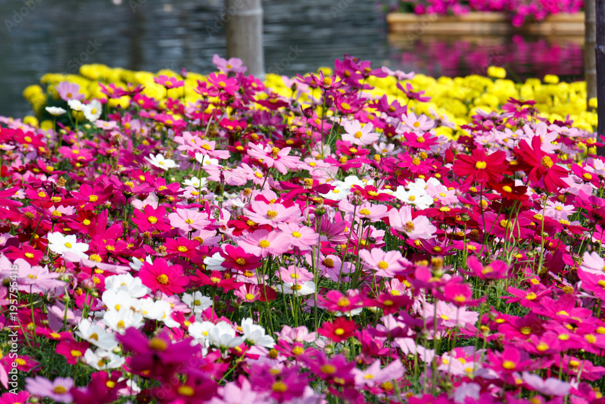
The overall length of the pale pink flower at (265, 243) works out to 3 inches.
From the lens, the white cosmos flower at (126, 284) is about 42 inches away.
